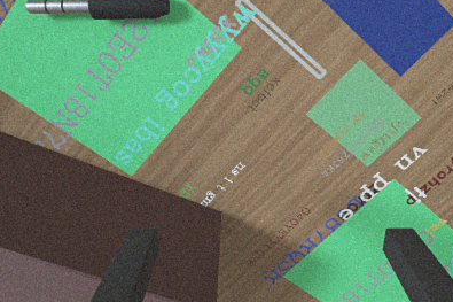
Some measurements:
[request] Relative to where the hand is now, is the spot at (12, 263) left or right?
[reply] Left.
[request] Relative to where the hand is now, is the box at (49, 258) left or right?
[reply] Left.
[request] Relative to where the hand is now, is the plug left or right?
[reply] Left.
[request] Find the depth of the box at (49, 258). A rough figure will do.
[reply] 14 centimeters.
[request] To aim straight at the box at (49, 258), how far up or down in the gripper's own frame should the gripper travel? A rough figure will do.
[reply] 2 centimeters down.
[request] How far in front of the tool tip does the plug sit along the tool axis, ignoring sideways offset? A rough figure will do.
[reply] 7 centimeters.
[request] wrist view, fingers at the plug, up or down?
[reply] Up.
